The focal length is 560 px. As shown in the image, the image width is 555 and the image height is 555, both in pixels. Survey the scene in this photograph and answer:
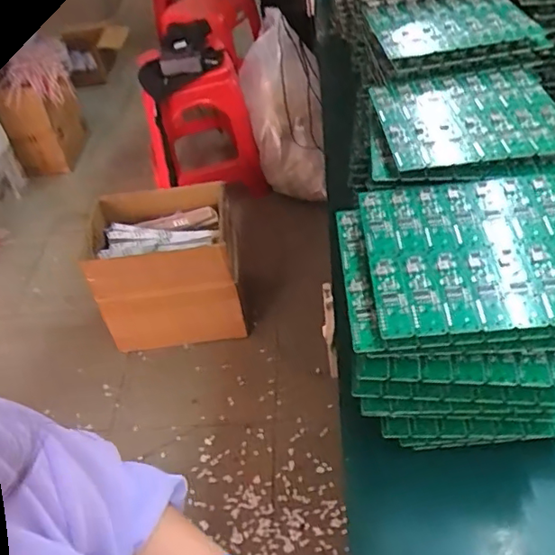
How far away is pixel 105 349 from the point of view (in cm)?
148.0

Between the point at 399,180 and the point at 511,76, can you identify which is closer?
the point at 399,180

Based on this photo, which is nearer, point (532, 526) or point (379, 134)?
point (532, 526)

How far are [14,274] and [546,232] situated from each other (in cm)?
151.8

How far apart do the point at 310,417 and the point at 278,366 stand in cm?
16.0

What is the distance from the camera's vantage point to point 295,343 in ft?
4.61

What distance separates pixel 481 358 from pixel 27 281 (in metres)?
1.46

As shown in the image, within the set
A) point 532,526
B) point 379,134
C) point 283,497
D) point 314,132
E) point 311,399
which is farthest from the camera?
point 314,132

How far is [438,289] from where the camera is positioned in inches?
15.32

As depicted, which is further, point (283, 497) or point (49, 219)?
point (49, 219)

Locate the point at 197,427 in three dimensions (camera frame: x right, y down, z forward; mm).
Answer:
(-185, 348, 1307)

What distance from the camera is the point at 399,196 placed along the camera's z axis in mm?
444

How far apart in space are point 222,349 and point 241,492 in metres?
0.38

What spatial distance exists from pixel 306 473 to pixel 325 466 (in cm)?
4.3

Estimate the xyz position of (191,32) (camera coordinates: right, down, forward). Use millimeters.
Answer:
(-228, -648, 1495)

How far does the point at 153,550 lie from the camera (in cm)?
37.0

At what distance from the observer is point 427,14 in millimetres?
613

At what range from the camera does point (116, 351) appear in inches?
57.62

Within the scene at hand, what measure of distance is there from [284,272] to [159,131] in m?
0.54

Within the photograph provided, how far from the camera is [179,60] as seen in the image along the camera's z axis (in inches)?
55.64

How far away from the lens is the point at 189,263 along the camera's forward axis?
123.4 cm

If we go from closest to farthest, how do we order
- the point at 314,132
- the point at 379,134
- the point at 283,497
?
the point at 379,134 < the point at 283,497 < the point at 314,132

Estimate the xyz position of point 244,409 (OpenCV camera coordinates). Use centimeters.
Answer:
(-7.6, 30.5, 130.3)
